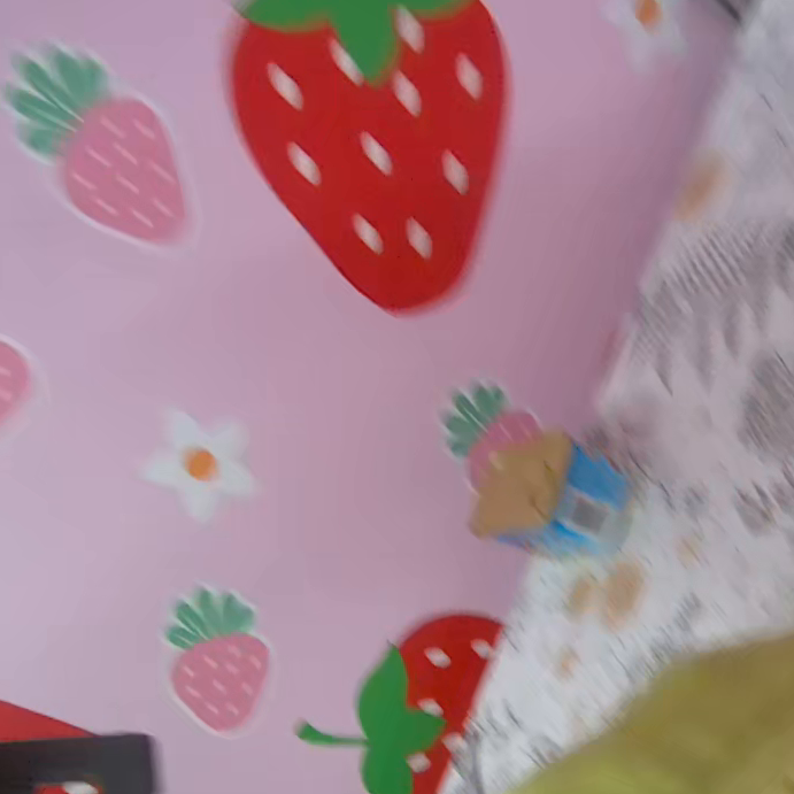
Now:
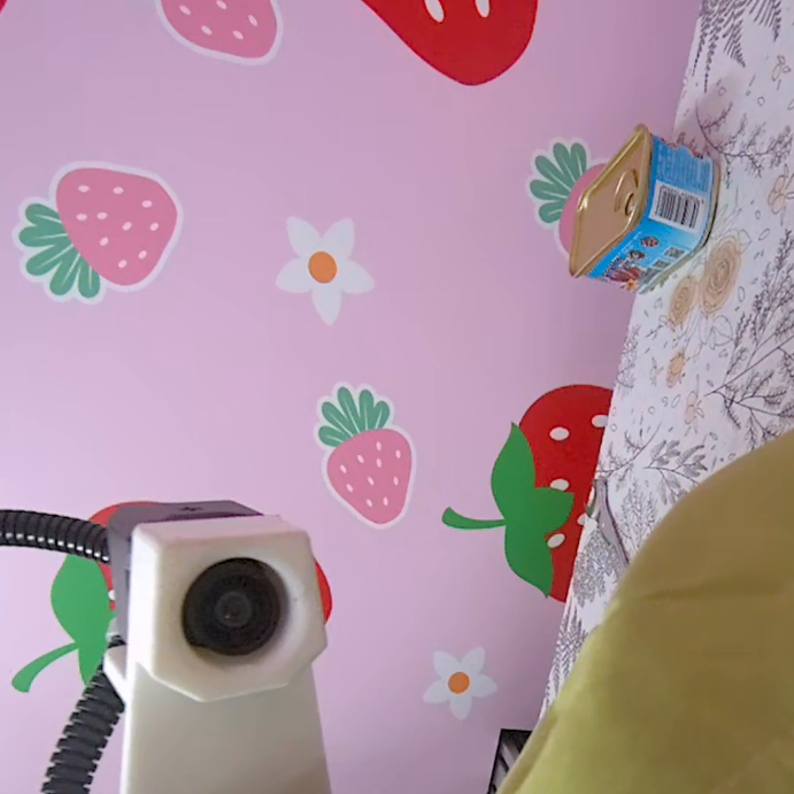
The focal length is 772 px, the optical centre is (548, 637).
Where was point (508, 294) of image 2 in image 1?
[404, 518]
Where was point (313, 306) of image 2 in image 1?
[181, 502]
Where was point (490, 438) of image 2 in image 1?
[361, 654]
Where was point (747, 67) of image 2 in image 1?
[673, 398]
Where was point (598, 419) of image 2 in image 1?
[480, 649]
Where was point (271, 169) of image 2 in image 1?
[159, 358]
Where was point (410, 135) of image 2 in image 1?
[323, 350]
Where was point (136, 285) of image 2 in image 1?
out of view
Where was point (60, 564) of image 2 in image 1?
out of view
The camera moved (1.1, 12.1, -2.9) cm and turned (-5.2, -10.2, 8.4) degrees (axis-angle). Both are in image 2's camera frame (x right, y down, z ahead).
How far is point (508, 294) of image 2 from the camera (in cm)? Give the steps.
Match in image 1: (404, 518)
Lens distortion: small, but non-square pixels can throw off triangulation
Depth: about 57.9 cm
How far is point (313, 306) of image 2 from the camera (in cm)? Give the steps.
Match in image 1: (181, 502)
Lens distortion: small, but non-square pixels can throw off triangulation
Depth: about 54.1 cm
